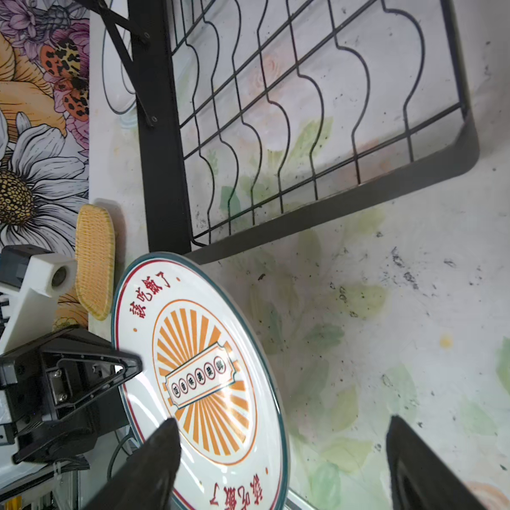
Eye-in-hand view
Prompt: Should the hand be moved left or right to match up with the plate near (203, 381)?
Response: left

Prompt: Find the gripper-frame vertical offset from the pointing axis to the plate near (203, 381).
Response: down 2.8 inches

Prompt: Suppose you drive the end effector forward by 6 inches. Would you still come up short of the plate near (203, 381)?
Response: nope

